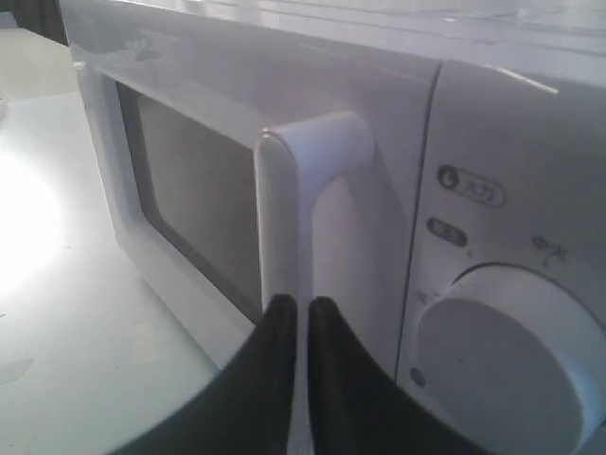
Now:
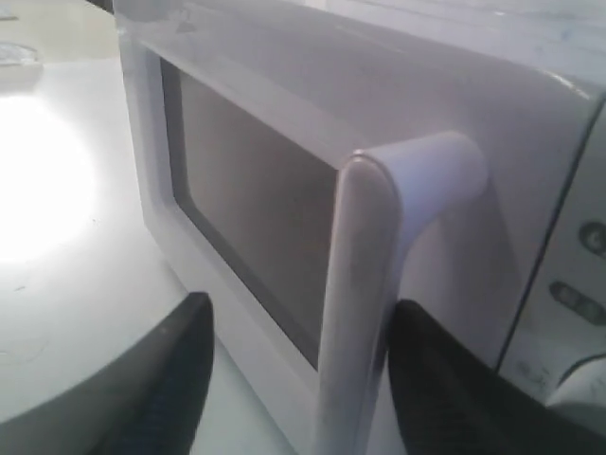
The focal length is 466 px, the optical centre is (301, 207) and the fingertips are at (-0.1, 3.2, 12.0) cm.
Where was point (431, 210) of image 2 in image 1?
[328, 168]
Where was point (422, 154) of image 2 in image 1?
[317, 123]
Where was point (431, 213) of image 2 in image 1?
[329, 171]
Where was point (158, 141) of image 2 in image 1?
[121, 162]
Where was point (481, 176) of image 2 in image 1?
[367, 143]
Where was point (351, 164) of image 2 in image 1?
[260, 140]
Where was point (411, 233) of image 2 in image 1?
[314, 189]
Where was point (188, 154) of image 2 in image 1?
[150, 170]
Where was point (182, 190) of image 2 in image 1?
[149, 205]
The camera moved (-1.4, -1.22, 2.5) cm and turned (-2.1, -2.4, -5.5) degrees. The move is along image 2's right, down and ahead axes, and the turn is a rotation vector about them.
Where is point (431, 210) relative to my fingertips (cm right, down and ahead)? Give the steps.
In image 1: (328, 168)
Lens distortion: small
Corrected for the turn = (328, 168) rotated by (2.1, 2.4, 5.5) degrees = (352, 154)
Disparity in x = 352 - 431 = -79 px
Pixels from centre = 352 - 301 = 51 px
Depth = (focal length * move right - pixels from centre * move ahead) / disparity = (466 * (-1.4) - 51 * 2.5) / (-79) = (-652.4 - 127.5) / (-79) = -779.9 / (-79) = 9.9 cm
Right of the camera = (x - centre x) * depth / focal length = (431 - 301) * 9.9 / 466 = 2.8 cm
Down from the camera = (y - centre y) * depth / focal length = (210 - 207) * 9.9 / 466 = 0.1 cm
Offset = (right, down, depth) - fingertips = (2.8, 0.1, 9.9) - (-0.1, 3.2, 12.0) = (2.9, -3.1, -2.1) cm
Between the fingers? no
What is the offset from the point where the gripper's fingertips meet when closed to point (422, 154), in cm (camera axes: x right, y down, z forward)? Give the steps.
In image 1: (317, 123)
Lens distortion: small
Corrected for the turn = (317, 123) rotated by (2.1, 2.4, 5.5) degrees = (346, 108)
Disparity in x = 346 - 422 = -76 px
Pixels from centre = 346 - 301 = 45 px
Depth = (focal length * move right - pixels from centre * move ahead) / disparity = (466 * (-1.4) - 45 * 2.5) / (-76) = (-652.4 - 112.5) / (-76) = -764.9 / (-76) = 10.1 cm
Right of the camera = (x - centre x) * depth / focal length = (422 - 301) * 10.1 / 466 = 2.6 cm
Down from the camera = (y - centre y) * depth / focal length = (154 - 207) * 10.1 / 466 = -1.1 cm
Offset = (right, down, depth) - fingertips = (2.6, -1.1, 10.1) - (-0.1, 3.2, 12.0) = (2.7, -4.3, -1.9) cm
Between the fingers? no
